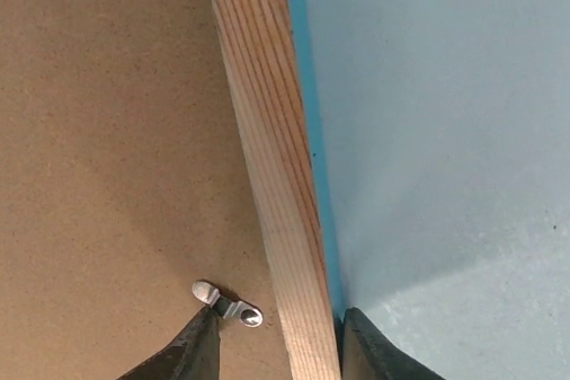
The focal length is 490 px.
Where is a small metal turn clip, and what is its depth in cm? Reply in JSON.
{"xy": [228, 306], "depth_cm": 14.8}
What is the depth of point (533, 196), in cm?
12.3
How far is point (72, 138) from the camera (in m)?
0.137
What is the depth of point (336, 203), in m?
0.134
